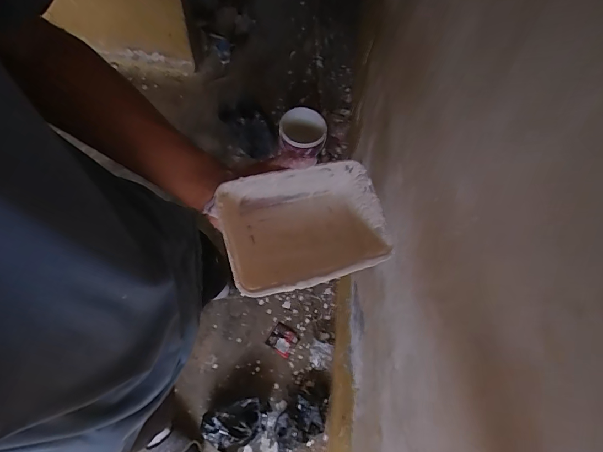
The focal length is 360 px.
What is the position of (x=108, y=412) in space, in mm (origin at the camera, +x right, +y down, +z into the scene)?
(-198, 191, 366)

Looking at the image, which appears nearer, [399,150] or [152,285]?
[152,285]

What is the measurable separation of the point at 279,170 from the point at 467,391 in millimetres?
327

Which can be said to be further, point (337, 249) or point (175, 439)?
point (175, 439)

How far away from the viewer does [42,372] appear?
282 millimetres

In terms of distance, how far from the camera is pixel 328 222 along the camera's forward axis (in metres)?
0.426

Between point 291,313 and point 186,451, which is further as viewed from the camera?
point 291,313

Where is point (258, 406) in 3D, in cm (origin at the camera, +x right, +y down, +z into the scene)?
(-13.1, 54.5, 107.6)

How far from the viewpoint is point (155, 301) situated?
35.5cm

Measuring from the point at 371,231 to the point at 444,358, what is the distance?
0.215 m

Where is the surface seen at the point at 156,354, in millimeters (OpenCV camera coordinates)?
(-159, 140, 389)

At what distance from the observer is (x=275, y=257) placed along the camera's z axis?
1.315 feet

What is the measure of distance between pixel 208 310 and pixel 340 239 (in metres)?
0.931

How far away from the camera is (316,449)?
1.094 meters

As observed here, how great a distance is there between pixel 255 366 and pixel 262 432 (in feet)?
0.632

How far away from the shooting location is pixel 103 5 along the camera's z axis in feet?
4.286

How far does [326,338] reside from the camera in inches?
47.49

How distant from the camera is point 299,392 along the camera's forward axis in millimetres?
1145

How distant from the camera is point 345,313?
1.166 metres

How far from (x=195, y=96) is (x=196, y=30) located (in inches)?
12.54

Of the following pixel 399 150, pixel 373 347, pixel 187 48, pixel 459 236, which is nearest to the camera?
pixel 459 236

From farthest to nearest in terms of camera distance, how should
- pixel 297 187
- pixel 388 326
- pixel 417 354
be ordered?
pixel 388 326, pixel 417 354, pixel 297 187

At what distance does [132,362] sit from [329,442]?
3.005 feet
